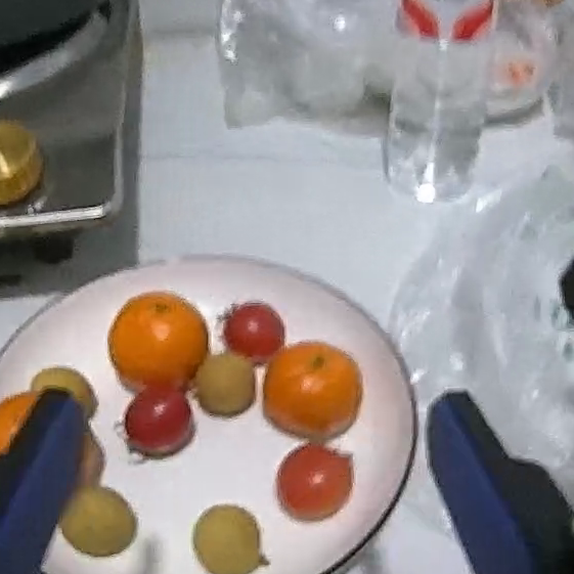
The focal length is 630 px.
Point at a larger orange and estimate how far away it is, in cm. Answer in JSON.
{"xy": [155, 338], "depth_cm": 25.3}
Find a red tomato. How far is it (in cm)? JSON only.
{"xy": [314, 476], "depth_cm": 21.4}
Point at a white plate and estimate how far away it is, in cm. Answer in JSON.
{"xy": [229, 461], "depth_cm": 24.5}
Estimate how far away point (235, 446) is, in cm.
25.1
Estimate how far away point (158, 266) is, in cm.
30.6
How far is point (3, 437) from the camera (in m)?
0.206
